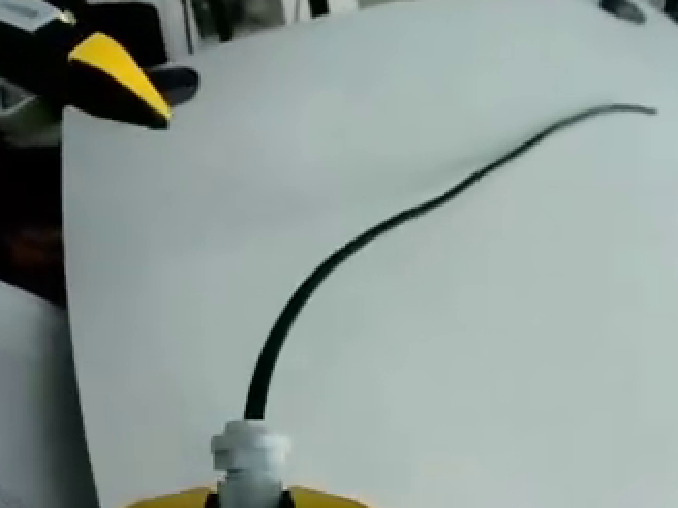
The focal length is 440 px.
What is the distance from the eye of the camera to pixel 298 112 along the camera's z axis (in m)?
0.398

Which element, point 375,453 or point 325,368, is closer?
point 375,453

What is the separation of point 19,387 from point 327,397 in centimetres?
21.2

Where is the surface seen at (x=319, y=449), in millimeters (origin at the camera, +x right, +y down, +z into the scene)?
(-7, 104, 219)

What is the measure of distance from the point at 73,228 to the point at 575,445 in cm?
40.5

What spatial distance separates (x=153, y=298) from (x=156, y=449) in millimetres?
106

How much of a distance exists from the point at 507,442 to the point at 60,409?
0.293m

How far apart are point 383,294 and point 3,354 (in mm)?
268

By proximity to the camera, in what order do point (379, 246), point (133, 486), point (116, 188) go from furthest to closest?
point (116, 188)
point (379, 246)
point (133, 486)

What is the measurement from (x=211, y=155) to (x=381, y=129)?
151 mm

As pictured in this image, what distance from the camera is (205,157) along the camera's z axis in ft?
1.195

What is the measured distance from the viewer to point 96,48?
136 millimetres

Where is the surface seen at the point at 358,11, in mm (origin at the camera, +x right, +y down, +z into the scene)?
(45, -337, 549)

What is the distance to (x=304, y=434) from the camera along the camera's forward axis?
0.735 ft

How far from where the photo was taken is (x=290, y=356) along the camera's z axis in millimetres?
252

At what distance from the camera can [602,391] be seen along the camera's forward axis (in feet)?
0.766

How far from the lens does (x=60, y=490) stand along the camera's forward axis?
209 mm

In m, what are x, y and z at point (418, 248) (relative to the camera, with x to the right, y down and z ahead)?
(0.055, -0.004, 0.299)

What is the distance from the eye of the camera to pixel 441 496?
0.203 metres

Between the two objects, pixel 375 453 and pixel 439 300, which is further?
pixel 439 300

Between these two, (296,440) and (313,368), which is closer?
(296,440)

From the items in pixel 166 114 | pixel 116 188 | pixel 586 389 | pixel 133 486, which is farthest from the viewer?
pixel 116 188

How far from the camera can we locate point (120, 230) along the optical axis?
0.316 metres
